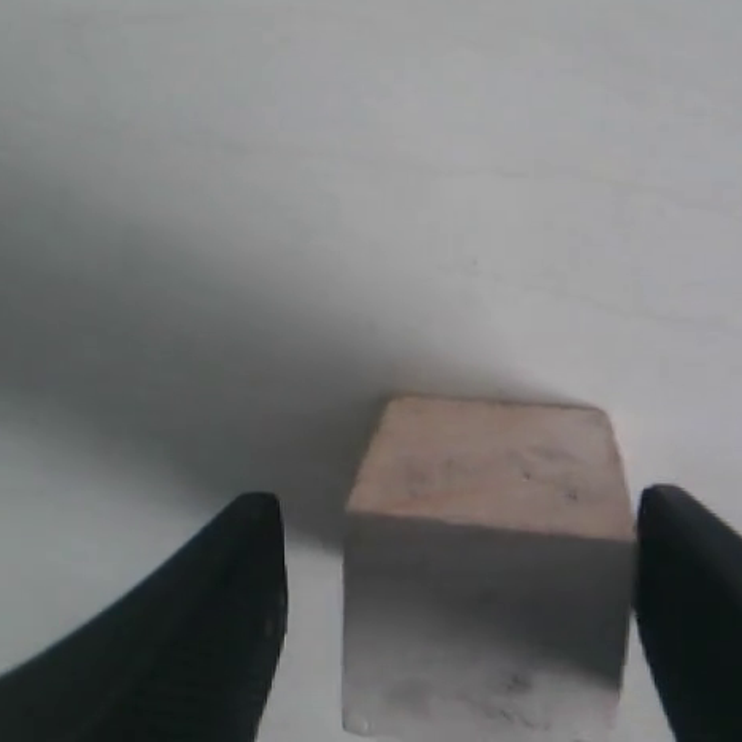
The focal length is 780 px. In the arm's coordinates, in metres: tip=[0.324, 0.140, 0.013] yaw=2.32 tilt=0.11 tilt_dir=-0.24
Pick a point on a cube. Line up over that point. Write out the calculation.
Cube: at (493, 561)
Going straight down, the gripper lands at: (460, 551)
Gap right in the picture ≈ 0.005 m
Gap up in the picture ≈ 0.009 m
Picture right, in the arm's axes = (cos(yaw), sin(yaw)) = (cos(2.32), sin(2.32)) = (-0.681, 0.732)
Picture up, in the arm's axes = (-sin(yaw), cos(yaw)) = (-0.732, -0.681)
Move = gap right × picture right + gap up × picture up = 0.005 × (-0.681, 0.732) + 0.009 × (-0.732, -0.681) = (-0.010, -0.002) m
Goal = tip + move = (0.324, 0.140) + (-0.010, -0.002) = (0.314, 0.138) m
Length of the move = √((-0.010)² + (-0.002)²) = 0.010 m
Lined up to begin with (within 0.02 m)? 0.010 < 0.02, so yes
